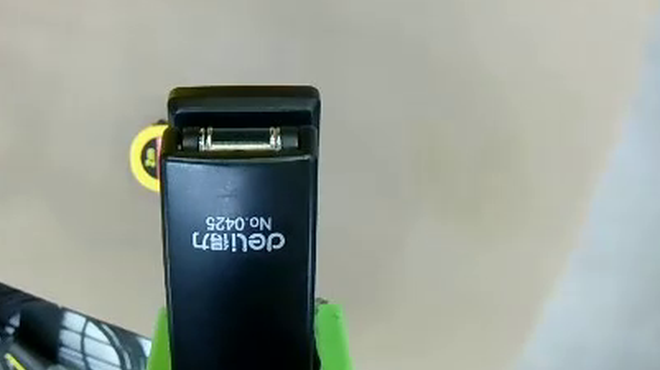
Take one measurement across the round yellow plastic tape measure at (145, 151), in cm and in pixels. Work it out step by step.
True size ≈ 5.2 cm
Edge pixels: (142, 185), (149, 126)
Size in the image = √((149 - 142)² + (185 - 126)²) = 59 px
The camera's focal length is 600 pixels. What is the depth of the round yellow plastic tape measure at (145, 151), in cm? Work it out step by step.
Distance from the camera = focal length · true size / size in the image = 600 · 5.2 / 59 = 52.9 cm
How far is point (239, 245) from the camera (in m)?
0.10
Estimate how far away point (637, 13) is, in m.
0.45
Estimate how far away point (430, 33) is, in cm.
47.6
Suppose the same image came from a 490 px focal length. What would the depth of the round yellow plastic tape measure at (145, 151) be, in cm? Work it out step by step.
Distance from the camera = focal length · true size / size in the image = 490 · 5.2 / 59 = 43.2 cm
